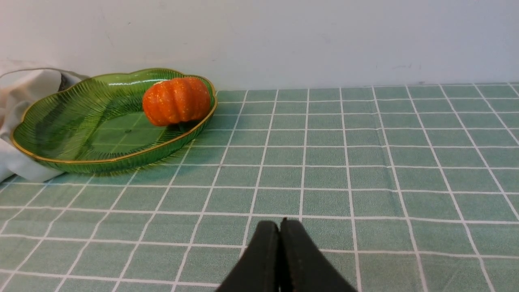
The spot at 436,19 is 92 millimetres above the table.
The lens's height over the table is 245 millimetres.
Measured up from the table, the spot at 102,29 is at 106 millimetres.
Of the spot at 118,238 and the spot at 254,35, the spot at 254,35 is higher.
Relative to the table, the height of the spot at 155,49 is 70 millimetres.
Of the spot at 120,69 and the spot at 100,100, the spot at 120,69 is higher.
